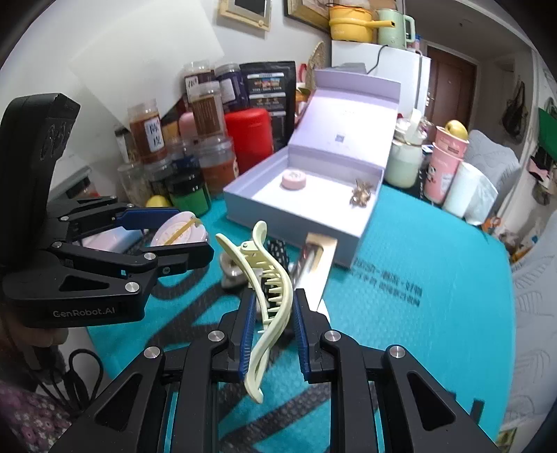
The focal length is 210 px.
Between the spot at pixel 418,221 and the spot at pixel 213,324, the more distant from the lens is the spot at pixel 418,221.
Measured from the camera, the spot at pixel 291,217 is 28.7 centimetres away.
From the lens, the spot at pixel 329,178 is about 45.1 centimetres away.
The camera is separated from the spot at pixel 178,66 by 31.5 centimetres.
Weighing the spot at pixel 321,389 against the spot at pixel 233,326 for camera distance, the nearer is the spot at pixel 233,326.
